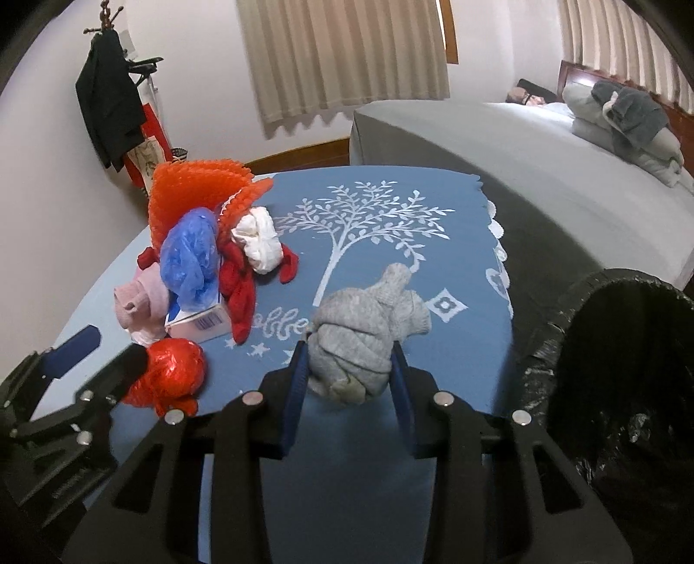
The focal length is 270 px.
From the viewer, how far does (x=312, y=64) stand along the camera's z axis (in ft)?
4.650

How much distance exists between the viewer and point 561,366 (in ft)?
0.362

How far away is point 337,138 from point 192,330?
2.121 meters

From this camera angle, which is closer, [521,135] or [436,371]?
[436,371]

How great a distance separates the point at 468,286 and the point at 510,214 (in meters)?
0.400

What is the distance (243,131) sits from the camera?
1.684 m

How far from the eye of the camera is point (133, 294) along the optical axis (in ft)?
0.483

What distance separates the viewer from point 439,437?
0.062m

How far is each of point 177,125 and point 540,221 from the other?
89.91 inches

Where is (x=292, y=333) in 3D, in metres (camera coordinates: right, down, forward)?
(-0.040, 0.035, 0.185)

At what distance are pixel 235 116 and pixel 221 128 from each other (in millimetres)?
144

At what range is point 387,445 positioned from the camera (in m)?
0.122

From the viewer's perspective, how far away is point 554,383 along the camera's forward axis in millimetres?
103

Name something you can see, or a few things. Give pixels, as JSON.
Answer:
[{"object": "black bin", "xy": [625, 391]}]

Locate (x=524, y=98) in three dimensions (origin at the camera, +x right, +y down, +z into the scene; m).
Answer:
(1.647, -1.746, 1.604)

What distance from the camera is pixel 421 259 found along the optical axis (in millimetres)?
220

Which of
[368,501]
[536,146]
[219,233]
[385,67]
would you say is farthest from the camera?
[385,67]

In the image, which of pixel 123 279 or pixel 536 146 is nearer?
pixel 123 279
